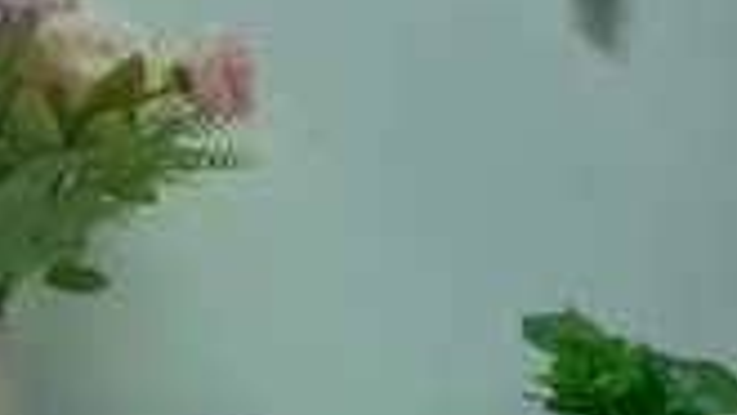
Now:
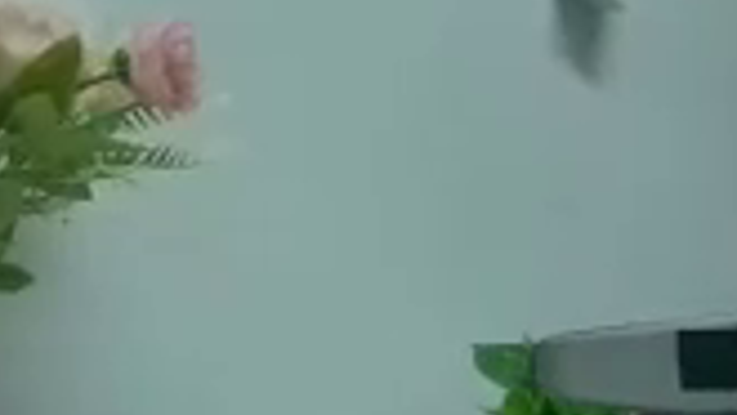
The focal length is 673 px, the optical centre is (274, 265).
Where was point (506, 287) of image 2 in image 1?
[547, 258]
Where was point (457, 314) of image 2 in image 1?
[503, 287]
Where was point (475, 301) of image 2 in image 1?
[518, 273]
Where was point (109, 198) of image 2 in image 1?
[174, 201]
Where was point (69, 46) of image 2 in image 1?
[133, 63]
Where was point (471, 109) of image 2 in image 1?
[498, 90]
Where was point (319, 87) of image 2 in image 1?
[352, 80]
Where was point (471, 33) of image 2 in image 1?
[492, 17]
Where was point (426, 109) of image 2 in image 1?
[455, 94]
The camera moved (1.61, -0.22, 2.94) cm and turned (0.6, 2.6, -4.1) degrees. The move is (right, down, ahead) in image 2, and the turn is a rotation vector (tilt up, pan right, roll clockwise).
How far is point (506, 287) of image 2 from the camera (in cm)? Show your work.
Same point in image 1: (547, 258)
Lens distortion: too large to triangulate
Depth ≈ 72.2 cm
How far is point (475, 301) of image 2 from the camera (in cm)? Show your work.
Same point in image 1: (518, 273)
Lens distortion: small
Without the rotation = (518, 273) rotated by (-0.6, -2.6, 4.1) degrees = (483, 296)
Disparity in x = 483 - 475 = 8 px, too small to triangulate
Depth ≈ 69.8 cm
